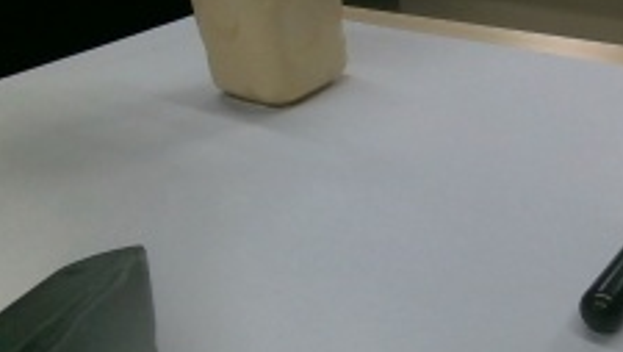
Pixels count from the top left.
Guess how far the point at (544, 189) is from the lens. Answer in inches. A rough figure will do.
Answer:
11
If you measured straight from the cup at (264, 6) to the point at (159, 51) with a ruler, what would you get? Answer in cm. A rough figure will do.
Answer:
23
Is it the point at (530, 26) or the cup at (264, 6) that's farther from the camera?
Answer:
point at (530, 26)
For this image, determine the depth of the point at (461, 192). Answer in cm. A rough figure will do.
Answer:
30
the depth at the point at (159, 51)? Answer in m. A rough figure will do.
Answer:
0.59
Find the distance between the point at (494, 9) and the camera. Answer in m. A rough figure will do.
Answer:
1.60
